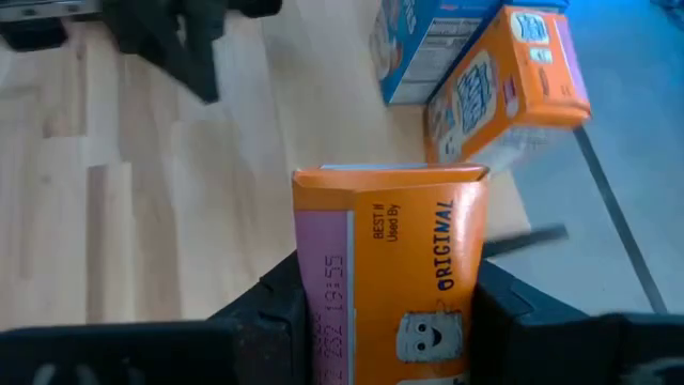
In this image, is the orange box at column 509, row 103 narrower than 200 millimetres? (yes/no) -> yes
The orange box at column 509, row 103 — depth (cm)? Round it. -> Roughly 20 centimetres.
